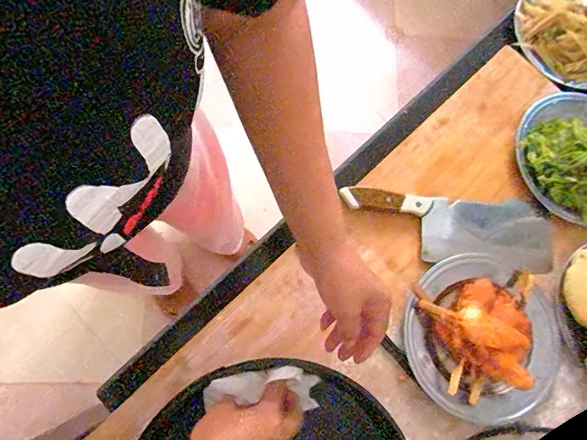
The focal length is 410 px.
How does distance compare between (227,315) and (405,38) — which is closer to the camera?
(227,315)

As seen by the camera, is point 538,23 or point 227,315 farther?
point 538,23

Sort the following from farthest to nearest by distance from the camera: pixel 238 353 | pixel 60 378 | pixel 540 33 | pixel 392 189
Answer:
pixel 60 378 → pixel 540 33 → pixel 392 189 → pixel 238 353

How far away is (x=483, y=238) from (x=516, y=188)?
0.320ft

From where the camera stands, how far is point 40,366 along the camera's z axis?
4.181ft

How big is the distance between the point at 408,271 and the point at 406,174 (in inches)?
5.56

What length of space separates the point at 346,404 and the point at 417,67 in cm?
57.9

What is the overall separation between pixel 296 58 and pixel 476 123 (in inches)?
15.53

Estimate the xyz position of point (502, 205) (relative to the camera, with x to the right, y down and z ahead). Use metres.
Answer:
(0.300, -0.021, 0.576)

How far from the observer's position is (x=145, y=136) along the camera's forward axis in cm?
21.6

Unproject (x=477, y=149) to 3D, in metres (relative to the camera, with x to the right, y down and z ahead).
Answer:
(0.272, -0.104, 0.596)

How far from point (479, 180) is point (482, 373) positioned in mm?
266

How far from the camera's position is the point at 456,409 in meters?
0.504

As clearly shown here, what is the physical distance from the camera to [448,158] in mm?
593

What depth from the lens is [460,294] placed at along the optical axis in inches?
20.60

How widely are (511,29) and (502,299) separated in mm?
457

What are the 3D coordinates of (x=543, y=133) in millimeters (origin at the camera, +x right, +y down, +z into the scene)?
(368, -128, 590)

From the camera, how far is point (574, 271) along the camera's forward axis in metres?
0.545

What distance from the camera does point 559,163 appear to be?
1.879ft

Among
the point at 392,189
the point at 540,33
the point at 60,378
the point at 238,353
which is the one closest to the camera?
the point at 238,353

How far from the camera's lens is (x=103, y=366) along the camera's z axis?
4.089 feet

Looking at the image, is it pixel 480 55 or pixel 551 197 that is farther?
pixel 480 55

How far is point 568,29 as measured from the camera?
64.0 cm
